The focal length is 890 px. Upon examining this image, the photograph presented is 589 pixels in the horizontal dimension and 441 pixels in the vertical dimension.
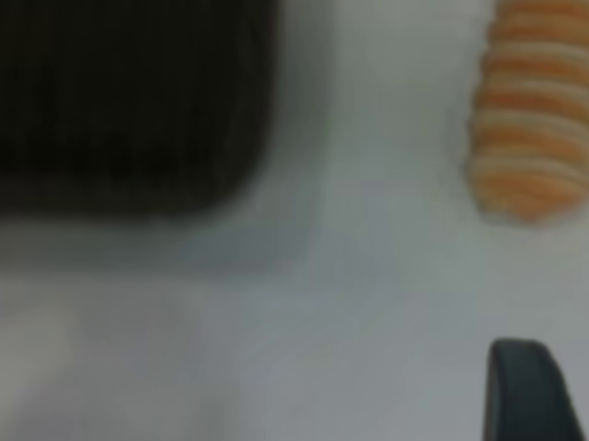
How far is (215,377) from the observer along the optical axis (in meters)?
0.435

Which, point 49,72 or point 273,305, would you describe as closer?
point 273,305

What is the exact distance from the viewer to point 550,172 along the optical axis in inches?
15.21

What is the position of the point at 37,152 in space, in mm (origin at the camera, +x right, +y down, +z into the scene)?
(-136, -37, 481)

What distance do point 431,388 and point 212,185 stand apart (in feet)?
0.467

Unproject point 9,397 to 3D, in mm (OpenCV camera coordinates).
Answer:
(-141, 87, 455)

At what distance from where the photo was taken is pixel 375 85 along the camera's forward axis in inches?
18.25

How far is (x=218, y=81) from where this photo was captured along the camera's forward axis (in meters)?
0.472

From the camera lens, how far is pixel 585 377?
39.7 cm

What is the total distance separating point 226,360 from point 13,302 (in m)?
0.120

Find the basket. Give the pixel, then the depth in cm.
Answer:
(55,27), 50.4 cm

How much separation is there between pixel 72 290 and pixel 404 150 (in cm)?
18.4

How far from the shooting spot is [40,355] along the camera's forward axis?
18.05 inches

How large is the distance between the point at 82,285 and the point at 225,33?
0.500 feet

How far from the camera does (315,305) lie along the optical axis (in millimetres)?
435

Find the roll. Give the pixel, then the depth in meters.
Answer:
[547, 72], 0.401 meters

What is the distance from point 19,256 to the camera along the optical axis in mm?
478

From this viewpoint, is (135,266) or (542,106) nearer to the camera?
(542,106)

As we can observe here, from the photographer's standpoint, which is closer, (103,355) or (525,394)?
(525,394)
